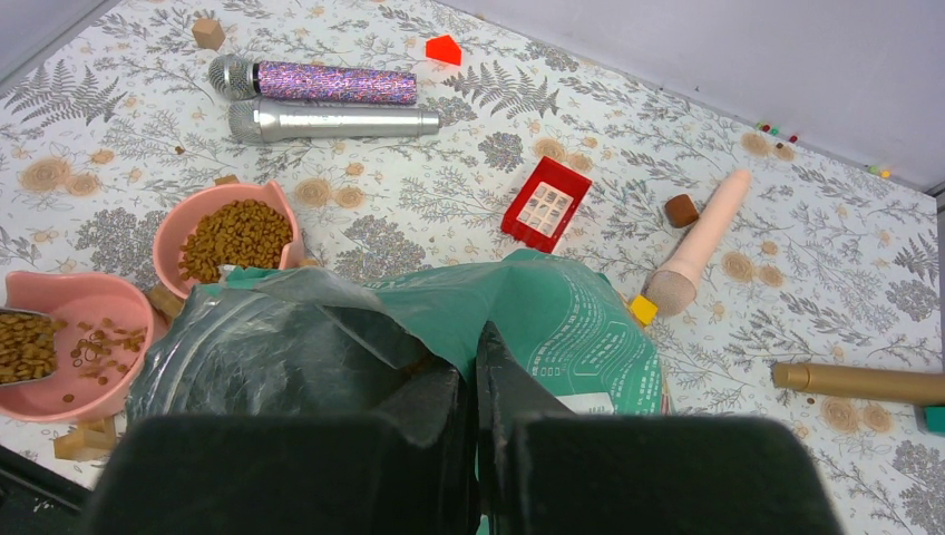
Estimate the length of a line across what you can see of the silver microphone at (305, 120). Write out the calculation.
True span ≈ 23.3 cm
Edge pixels: (229, 120), (439, 120)
Span in pixels = 439 - 229 = 210 px
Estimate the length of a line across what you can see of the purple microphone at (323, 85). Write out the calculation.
True span ≈ 23.7 cm
Edge pixels: (208, 74), (415, 95)
Span in pixels = √((415 - 208)² + (95 - 74)²) = 208 px
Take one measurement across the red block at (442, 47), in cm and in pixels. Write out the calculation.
True span ≈ 4.9 cm
Edge pixels: (426, 43), (462, 52)
Span in pixels = √((462 - 426)² + (52 - 43)²) = 37 px
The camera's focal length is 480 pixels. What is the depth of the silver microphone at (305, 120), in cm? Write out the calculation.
Depth = focal length · true span / span in pixels = 480 · 23.3 / 210 = 53.3 cm
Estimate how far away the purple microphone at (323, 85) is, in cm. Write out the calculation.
Depth = focal length · true span / span in pixels = 480 · 23.7 / 208 = 54.7 cm
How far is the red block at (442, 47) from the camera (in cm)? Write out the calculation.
Depth = focal length · true span / span in pixels = 480 · 4.9 / 37 = 63.6 cm
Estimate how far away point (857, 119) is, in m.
0.63
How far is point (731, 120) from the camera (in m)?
0.67
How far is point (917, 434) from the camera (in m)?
0.50
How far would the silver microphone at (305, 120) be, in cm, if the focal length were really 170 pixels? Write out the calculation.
Depth = focal length · true span / span in pixels = 170 · 23.3 / 210 = 18.9 cm
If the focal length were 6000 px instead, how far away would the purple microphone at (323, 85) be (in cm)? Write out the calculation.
Depth = focal length · true span / span in pixels = 6000 · 23.7 / 208 = 683.7 cm
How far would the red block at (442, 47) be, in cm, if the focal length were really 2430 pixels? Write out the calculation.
Depth = focal length · true span / span in pixels = 2430 · 4.9 / 37 = 321.8 cm
